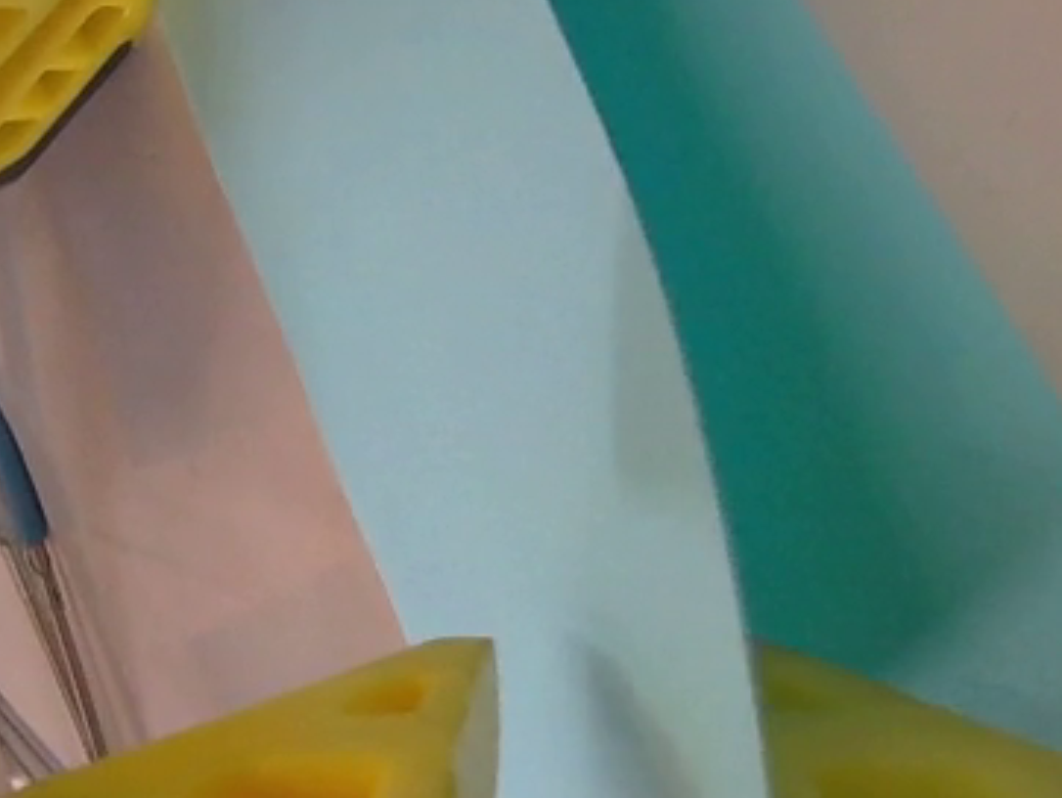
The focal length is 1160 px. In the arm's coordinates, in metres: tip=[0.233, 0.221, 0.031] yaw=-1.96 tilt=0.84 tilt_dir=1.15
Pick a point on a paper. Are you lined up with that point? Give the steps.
Paper: pixel (415, 162)
Going straight down, the gripper lands at: (768, 581)
Error right in the image ≈ -0.054 m
Error up in the image ≈ 0.026 m
Image right, in the arm's axes = (cos(yaw), sin(yaw)) = (cos(-1.96), sin(-1.96)) = (-0.379, -0.925)
Image up, in the arm's axes = (-sin(yaw), cos(yaw)) = (0.925, -0.379)
Move = error right × image right + error up × image up = -0.054 × (-0.379, -0.925) + 0.026 × (0.925, -0.379) = (0.045, 0.040) m
Target = tip + move = (0.233, 0.221) + (0.045, 0.040) = (0.278, 0.261) m
Distance to move = √(0.045² + 0.040²) = 0.060 m
Lined up (within 0.02 m)? 0.060 ≥ 0.02, so no
